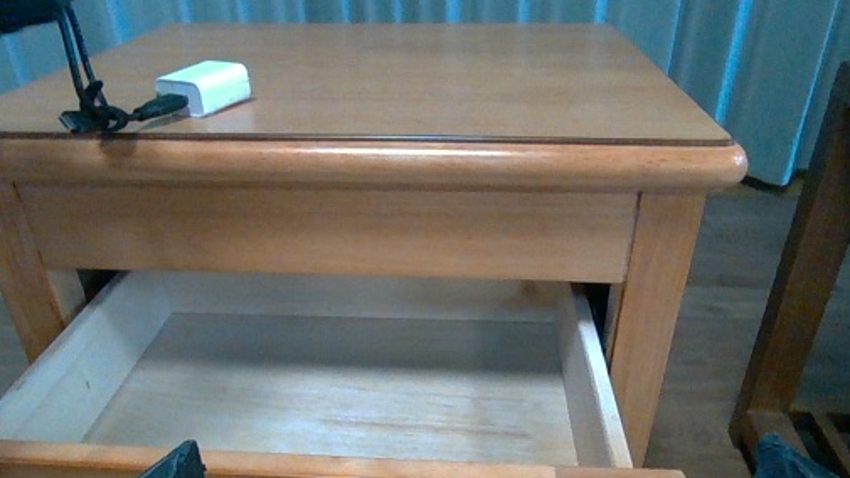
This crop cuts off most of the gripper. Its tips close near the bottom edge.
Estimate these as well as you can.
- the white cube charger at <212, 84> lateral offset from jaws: 13.4 cm left
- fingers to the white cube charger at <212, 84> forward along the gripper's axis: 35.3 cm
